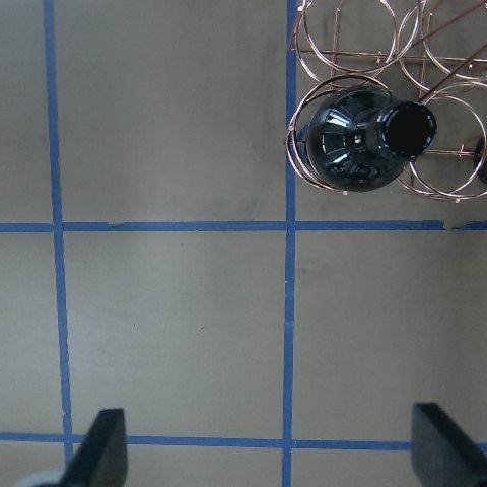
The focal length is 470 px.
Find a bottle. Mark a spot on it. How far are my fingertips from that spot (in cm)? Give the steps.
Where the fingertips would meet: at (265, 413), depth: about 16.0 cm
Bottle: at (366, 132), depth: about 26.0 cm
Forward = object depth - fingertip depth = 26.0 - 16.0 = 10.0 cm
Right of the fingertips: about 6.3 cm
Down from the fingertips: about -11.9 cm
Distance = sqrt(forward^2 + right^2 + down^2) = sqrt(10.0^2 + 6.3^2 + (-11.9)^2) = 16.8 cm
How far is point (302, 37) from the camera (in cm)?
46.6
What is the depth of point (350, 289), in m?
0.493
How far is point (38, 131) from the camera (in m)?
0.490
